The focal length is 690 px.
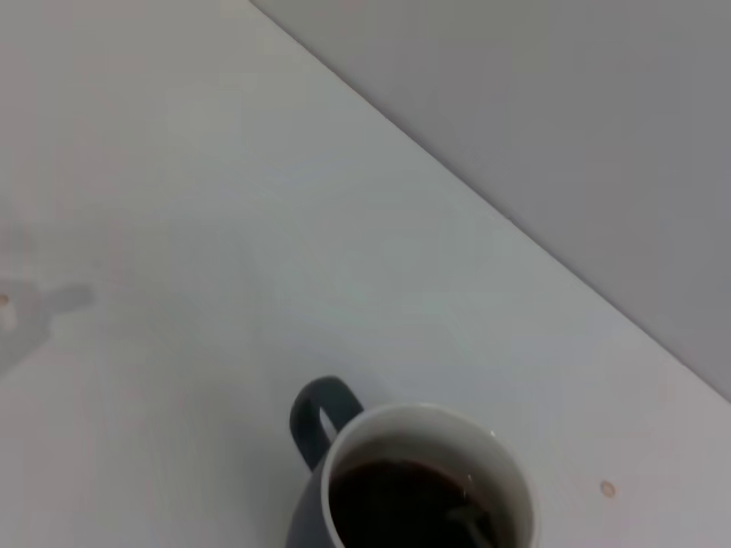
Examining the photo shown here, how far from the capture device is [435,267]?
44.4 centimetres

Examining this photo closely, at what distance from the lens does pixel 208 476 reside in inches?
12.59

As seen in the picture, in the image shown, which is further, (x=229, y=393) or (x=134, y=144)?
(x=134, y=144)

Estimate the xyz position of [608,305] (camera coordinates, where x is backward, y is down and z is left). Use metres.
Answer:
(-0.452, 0.019, -0.153)

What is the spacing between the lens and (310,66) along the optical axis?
57.7 cm

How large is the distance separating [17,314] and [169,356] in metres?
0.080

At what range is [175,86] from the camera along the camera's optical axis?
1.701 feet

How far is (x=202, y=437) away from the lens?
332mm

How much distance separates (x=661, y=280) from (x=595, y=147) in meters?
0.089

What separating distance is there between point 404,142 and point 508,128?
102 millimetres

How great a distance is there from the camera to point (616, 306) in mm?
450

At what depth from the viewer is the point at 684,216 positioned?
38.4 centimetres

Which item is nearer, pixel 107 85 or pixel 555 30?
pixel 555 30

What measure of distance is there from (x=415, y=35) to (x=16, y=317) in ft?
1.026

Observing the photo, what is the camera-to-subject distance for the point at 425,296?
1.392 feet

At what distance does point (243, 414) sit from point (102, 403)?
67mm

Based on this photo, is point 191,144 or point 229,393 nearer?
point 229,393

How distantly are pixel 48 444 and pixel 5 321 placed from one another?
7.7 centimetres

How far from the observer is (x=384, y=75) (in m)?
0.531

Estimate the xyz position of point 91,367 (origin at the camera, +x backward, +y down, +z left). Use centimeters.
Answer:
(-34.6, 4.5, 14.0)

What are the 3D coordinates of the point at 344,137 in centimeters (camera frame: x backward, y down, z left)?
(-51.8, -10.3, 2.2)
